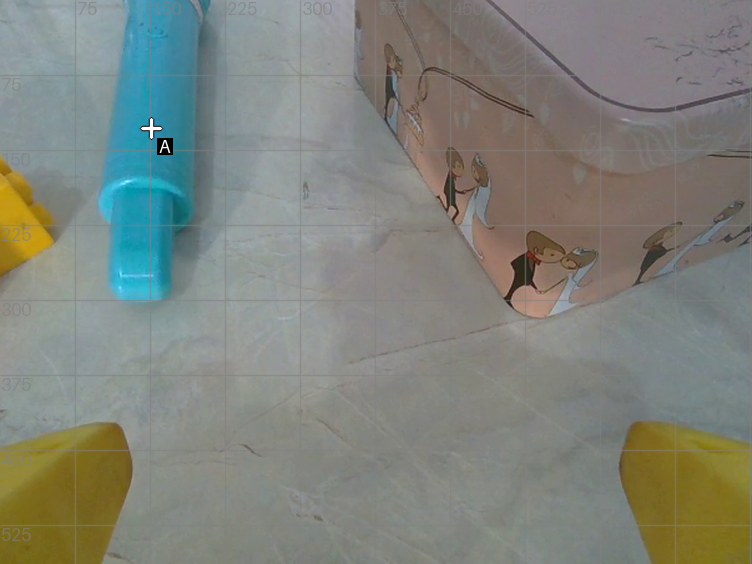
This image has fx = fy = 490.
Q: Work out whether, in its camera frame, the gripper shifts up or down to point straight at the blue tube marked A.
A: Up.
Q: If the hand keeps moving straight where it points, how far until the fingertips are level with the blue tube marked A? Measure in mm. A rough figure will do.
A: Approx. 119 mm.
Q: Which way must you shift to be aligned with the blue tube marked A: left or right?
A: Left.
